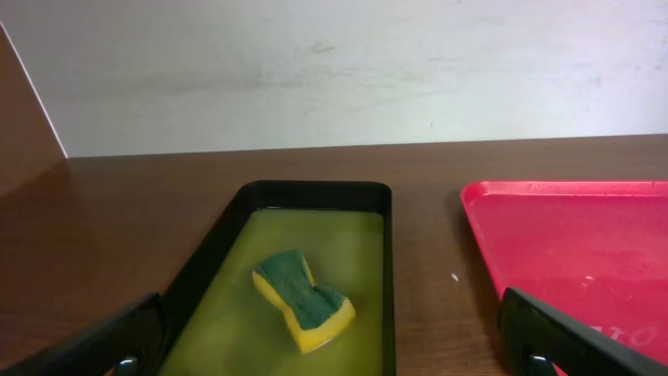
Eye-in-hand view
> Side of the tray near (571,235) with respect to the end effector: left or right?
Right.
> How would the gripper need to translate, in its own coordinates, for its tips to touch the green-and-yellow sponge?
1.2 cm left, 13.3 cm down, 12.7 cm forward.
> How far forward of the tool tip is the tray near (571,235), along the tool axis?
24.3 cm.
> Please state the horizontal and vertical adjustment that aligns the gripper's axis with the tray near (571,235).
26.4 cm right, 13.9 cm down.
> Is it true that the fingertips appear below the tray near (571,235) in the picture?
Yes.
